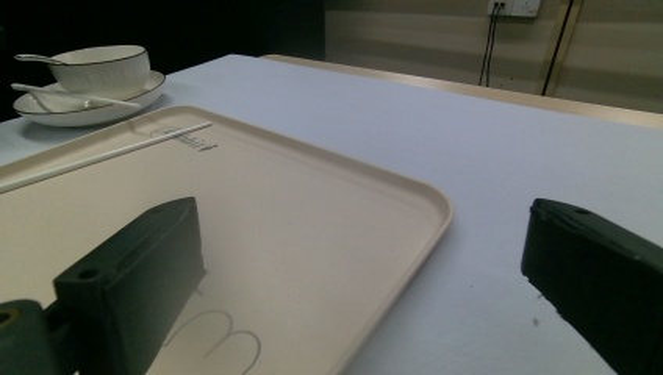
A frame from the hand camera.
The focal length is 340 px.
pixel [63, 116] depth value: 38.0 centimeters
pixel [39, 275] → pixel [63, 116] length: 24.2 centimeters
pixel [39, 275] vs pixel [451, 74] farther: pixel [451, 74]
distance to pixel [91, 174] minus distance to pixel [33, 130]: -9.9 centimeters
